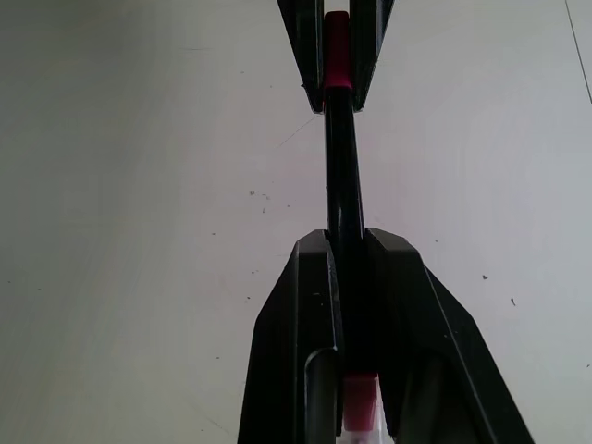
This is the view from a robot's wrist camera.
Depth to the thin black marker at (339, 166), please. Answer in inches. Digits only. 3.9
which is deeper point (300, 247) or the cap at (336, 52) cap at (336, 52)
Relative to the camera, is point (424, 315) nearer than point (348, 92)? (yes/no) Yes
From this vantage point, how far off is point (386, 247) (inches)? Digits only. 3.1
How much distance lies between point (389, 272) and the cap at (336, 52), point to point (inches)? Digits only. 2.8
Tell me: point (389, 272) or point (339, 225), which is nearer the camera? point (389, 272)
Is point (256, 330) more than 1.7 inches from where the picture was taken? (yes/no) Yes
